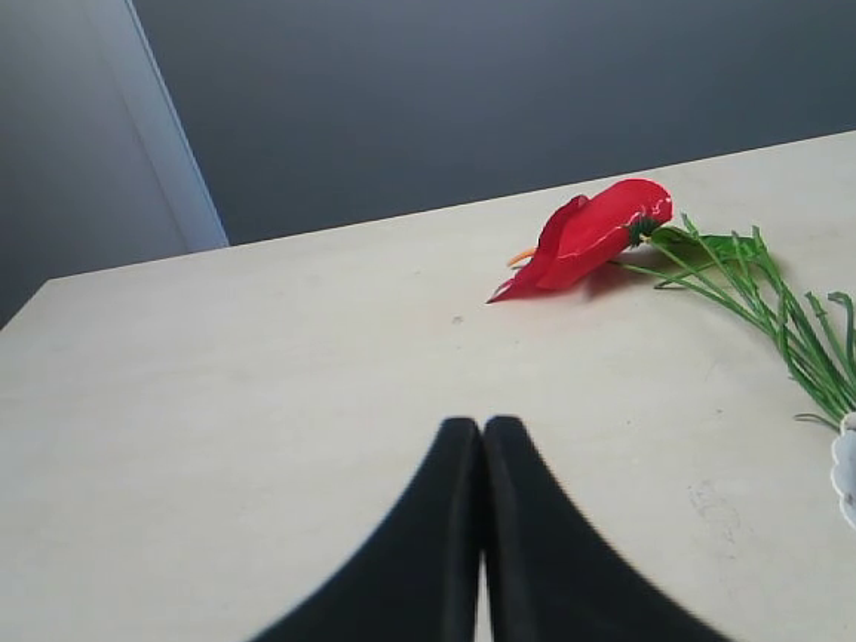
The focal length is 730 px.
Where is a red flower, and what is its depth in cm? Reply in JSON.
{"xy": [595, 232], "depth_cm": 53.6}
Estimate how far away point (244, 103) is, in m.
1.007
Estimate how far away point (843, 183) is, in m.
0.627
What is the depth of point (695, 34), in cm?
100.1
